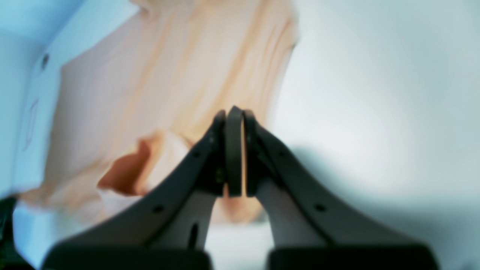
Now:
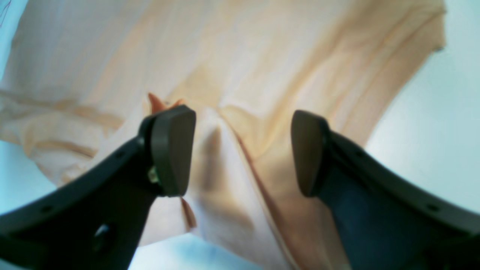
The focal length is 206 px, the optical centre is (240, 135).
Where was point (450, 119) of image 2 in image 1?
[319, 97]
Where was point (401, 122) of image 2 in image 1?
[292, 108]
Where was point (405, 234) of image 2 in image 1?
on the gripper
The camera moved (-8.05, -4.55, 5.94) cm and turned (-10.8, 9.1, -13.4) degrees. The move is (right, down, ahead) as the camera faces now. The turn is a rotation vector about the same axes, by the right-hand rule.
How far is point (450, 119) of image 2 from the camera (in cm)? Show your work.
In image 1: (319, 97)
Lens distortion: small
Corrected for the turn = (319, 97) rotated by (10.8, -9.1, 13.4) degrees = (297, 74)
Parallax in x = 297 - 450 = -153 px
Pixels from centre = 297 - 240 = 57 px
Depth = (focal length * move right - pixels from centre * move ahead) / parallax = (206 * (-8.05) - 57 * 5.94) / (-153) = (-1658.3 - 338.58) / (-153) = -1996.88 / (-153) = 13.1 cm
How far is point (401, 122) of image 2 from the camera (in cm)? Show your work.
In image 1: (292, 108)
Lens distortion: small
Corrected for the turn = (292, 108) rotated by (10.8, -9.1, 13.4) degrees = (269, 78)
Parallax in x = 269 - 401 = -132 px
Pixels from centre = 269 - 240 = 29 px
Depth = (focal length * move right - pixels from centre * move ahead) / parallax = (206 * (-8.05) - 29 * 5.94) / (-132) = (-1658.3 - 172.26) / (-132) = -1830.56 / (-132) = 13.9 cm
